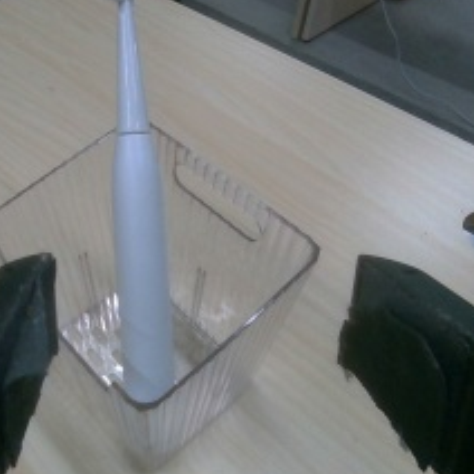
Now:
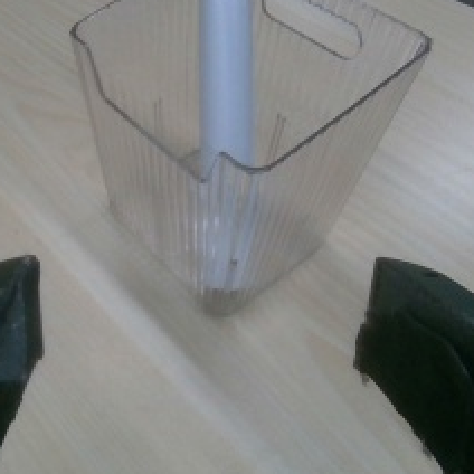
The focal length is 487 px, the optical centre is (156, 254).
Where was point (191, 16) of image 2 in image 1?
[108, 181]
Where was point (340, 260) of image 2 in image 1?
[266, 401]
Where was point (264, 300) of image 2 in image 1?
[190, 451]
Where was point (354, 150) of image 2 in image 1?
[255, 341]
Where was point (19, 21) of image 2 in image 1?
out of view
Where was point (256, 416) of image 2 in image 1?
out of view
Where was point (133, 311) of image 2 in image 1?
[60, 470]
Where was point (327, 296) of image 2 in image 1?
[252, 443]
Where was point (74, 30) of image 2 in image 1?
out of view
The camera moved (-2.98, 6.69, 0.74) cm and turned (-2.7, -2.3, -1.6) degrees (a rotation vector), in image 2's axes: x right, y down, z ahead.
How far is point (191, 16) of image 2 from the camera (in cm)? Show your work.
Match in image 1: (108, 181)
Lens distortion: small
Without the rotation = (108, 181) rotated by (2.7, 2.3, 1.6) degrees = (130, 157)
Disparity in y = 157 − 16 = 141 px
Pixels from centre = 157 − 254 = -97 px
Depth = (focal length × move down − pixels from centre × move ahead) ÷ disparity = (487 × 6.69 − (-97) × 0.74) ÷ 141 = (3258.03 − (-71.78)) ÷ 141 = 3329.81 ÷ 141 = 23.6 cm
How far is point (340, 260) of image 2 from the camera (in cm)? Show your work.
Match in image 1: (266, 401)
Lens distortion: small
Without the rotation = (266, 401) rotated by (2.7, 2.3, 1.6) degrees = (281, 381)
Disparity in y = 381 − 260 = 121 px
Pixels from centre = 381 − 254 = 127 px
Depth = (focal length × move down − pixels from centre × move ahead) ÷ disparity = (487 × 6.69 − 127 × 0.74) ÷ 121 = (3258.03 − 93.98) ÷ 121 = 3164.05 ÷ 121 = 26.1 cm
